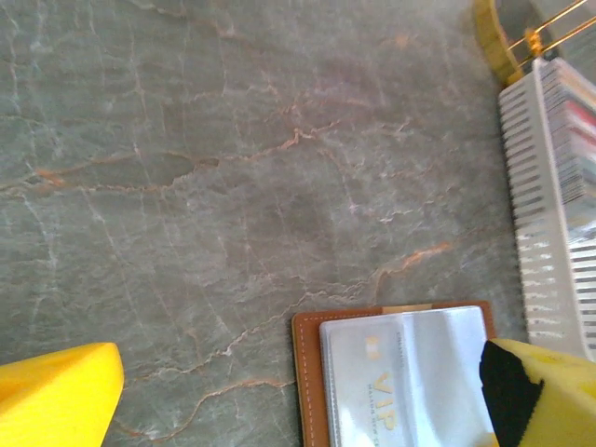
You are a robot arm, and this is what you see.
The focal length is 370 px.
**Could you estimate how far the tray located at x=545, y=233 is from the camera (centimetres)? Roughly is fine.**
28 cm

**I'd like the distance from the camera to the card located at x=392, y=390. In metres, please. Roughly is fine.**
0.18 m

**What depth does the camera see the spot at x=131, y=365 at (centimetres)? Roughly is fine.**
14 cm

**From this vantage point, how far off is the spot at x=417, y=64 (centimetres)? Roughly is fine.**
30 cm

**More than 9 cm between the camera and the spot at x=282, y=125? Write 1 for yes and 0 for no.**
1

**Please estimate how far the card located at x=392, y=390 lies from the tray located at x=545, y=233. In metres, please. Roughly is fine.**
0.19 m

